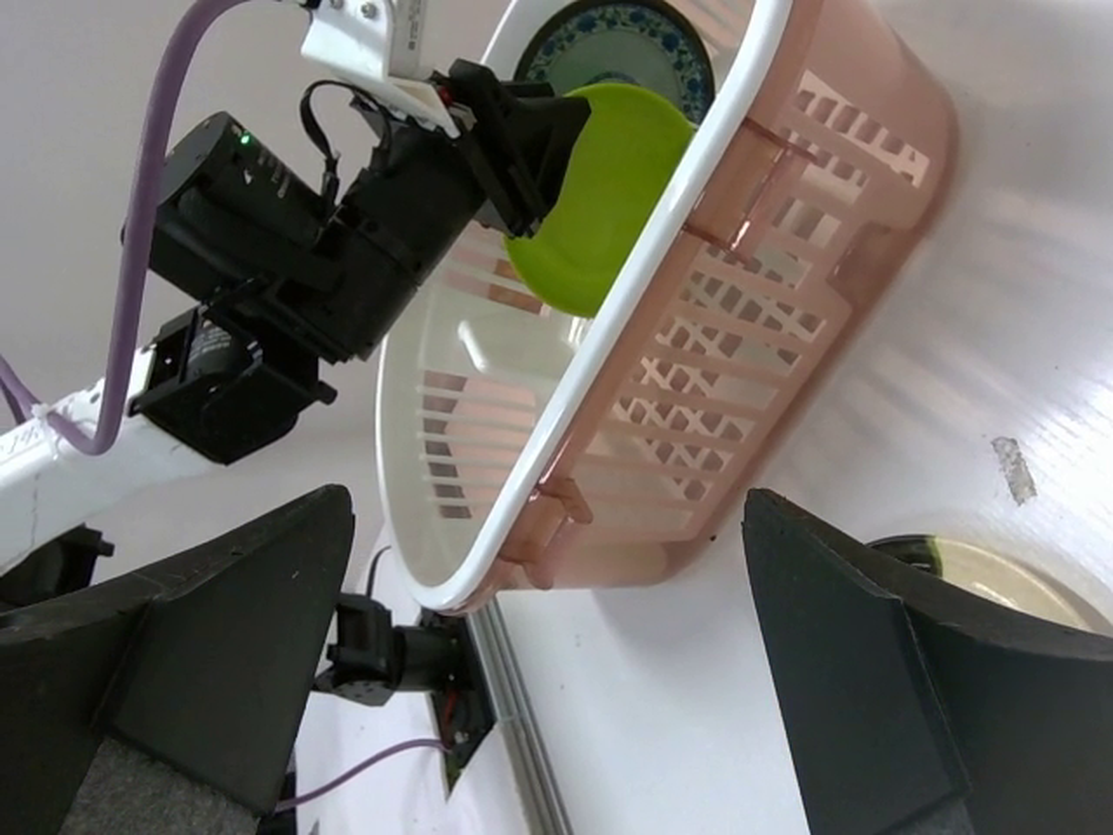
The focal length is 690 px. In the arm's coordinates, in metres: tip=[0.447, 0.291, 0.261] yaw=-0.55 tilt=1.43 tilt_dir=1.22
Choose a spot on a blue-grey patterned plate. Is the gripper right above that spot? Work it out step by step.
Blue-grey patterned plate: at (635, 42)
Where the gripper would land: (1046, 612)
Error right in the image ≈ -0.106 m
Error up in the image ≈ 0.385 m
Image right, in the arm's axes = (cos(yaw), sin(yaw)) = (cos(-0.55), sin(-0.55)) = (0.853, -0.523)
Image up, in the arm's axes = (-sin(yaw), cos(yaw)) = (0.523, 0.853)
Move = error right · image right + error up · image up = -0.106 · (0.853, -0.523) + 0.385 · (0.523, 0.853) = (0.111, 0.384) m
Target = tip + move = (0.447, 0.291) + (0.111, 0.384) = (0.558, 0.675) m
Length of the move = √(0.111² + 0.384²) = 0.400 m
Lined up (within 0.02 m)? 0.400 ≥ 0.02, so no
